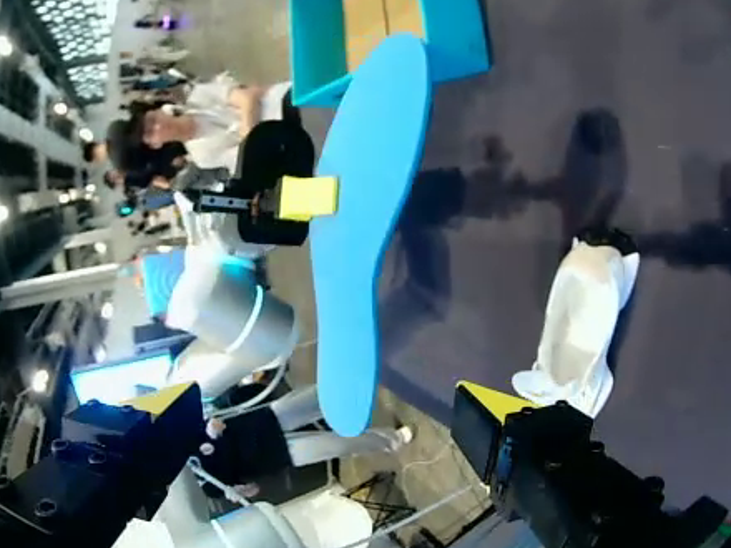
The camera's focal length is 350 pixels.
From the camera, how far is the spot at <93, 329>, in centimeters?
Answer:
483.3 cm
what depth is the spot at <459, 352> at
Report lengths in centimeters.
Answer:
60.5 cm
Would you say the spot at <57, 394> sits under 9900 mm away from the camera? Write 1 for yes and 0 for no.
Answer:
1
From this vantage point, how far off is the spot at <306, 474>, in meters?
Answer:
2.869 m
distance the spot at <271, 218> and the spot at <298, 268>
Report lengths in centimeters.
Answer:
268.6 cm
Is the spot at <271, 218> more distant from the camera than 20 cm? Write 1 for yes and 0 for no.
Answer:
1
